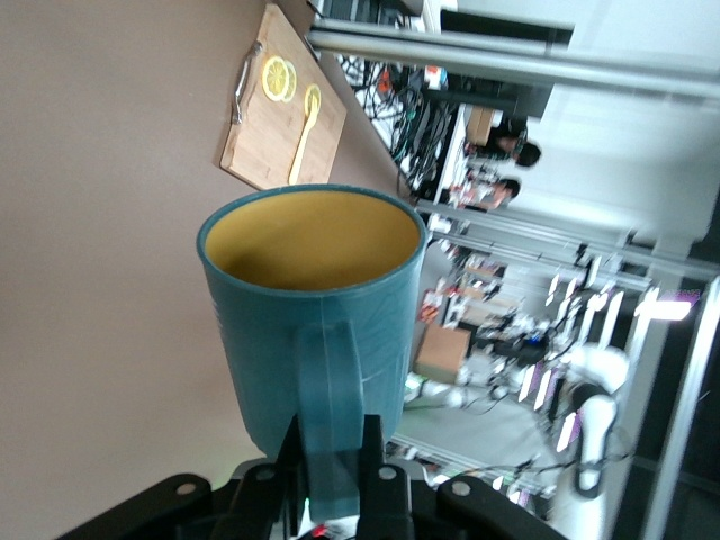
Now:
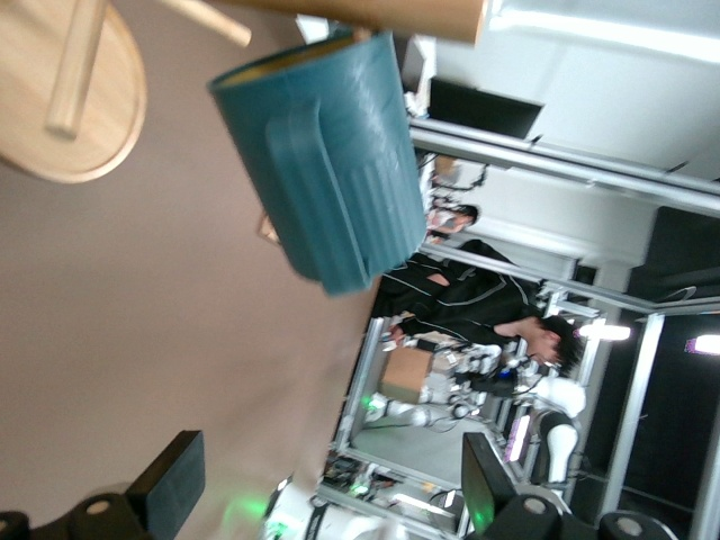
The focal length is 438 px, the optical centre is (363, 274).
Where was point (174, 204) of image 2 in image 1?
[72, 102]
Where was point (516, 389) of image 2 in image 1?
[547, 357]
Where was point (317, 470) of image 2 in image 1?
hidden
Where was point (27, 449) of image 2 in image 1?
out of view
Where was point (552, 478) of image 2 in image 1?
[586, 458]
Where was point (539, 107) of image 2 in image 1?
[570, 31]
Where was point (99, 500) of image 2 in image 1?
on the gripper
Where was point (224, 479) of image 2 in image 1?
[207, 448]
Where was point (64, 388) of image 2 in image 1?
out of view
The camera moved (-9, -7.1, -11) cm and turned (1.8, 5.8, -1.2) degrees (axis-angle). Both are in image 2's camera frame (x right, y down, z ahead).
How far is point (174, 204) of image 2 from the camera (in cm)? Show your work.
In image 1: (72, 102)
Lens distortion: small
With the camera's turn undone = (72, 102) rotated by (-1.8, -5.8, 1.2) degrees = (11, 98)
Parallax in x = 11 - 174 = -163 px
Pixels from centre = 11 - 363 = -352 px
Depth = (focal length * move right - pixels from centre * move ahead) / parallax = (438 * (-9) - (-352) * (-11)) / (-163) = (-3942 - 3872) / (-163) = -7814 / (-163) = 47.9 cm
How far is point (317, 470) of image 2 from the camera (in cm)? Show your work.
In image 1: hidden, so can't triangulate
Depth ≈ 185.1 cm
